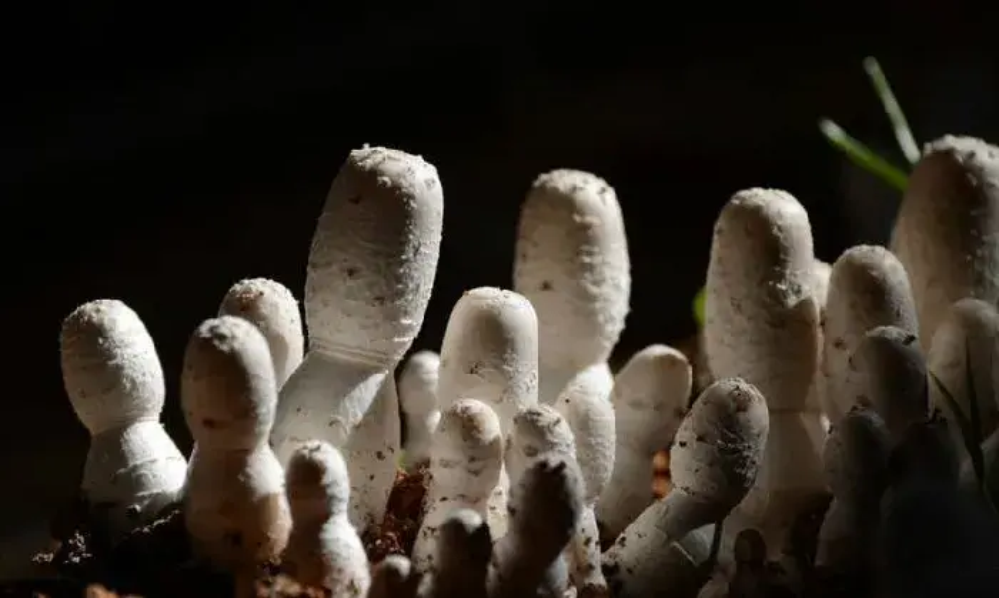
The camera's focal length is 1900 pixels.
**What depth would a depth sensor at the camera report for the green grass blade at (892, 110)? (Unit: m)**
0.458 m

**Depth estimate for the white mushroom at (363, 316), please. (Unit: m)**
0.323 m

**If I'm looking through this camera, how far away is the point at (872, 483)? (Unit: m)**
0.316 m

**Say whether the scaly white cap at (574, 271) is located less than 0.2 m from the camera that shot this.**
nope

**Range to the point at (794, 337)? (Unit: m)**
0.348 m

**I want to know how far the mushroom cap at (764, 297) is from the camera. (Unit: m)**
0.345 m

